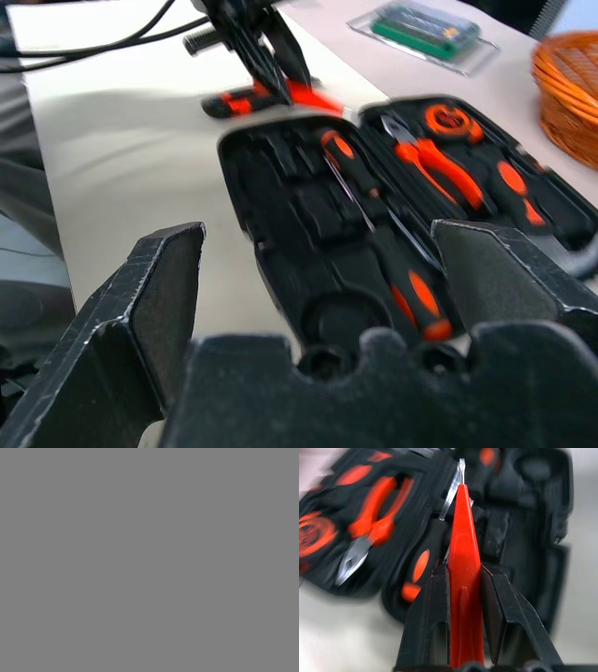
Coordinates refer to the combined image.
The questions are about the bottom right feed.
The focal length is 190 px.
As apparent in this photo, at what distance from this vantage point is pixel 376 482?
0.210 metres

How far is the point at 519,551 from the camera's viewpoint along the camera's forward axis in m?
0.170

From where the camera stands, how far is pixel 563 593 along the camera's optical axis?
0.159 metres

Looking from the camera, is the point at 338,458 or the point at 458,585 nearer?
the point at 458,585

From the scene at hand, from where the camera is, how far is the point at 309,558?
0.172 metres

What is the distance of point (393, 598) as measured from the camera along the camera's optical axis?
0.152 meters

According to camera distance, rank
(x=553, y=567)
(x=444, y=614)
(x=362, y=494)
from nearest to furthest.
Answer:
(x=444, y=614), (x=553, y=567), (x=362, y=494)

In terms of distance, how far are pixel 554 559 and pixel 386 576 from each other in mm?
143

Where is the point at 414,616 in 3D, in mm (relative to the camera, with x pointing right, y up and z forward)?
(-11, -18, 61)

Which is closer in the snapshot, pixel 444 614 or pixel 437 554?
pixel 444 614

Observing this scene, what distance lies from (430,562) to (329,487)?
158 millimetres

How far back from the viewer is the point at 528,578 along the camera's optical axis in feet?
0.518

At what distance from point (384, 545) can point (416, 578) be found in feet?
0.154

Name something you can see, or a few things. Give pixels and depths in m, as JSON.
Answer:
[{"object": "thin red screwdriver", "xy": [462, 555], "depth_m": 0.093}]

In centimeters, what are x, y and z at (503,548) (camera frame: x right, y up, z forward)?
(5.1, 1.2, 17.1)

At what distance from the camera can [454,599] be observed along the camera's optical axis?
0.085m

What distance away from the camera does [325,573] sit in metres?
0.166

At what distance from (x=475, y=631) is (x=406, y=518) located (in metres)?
0.136
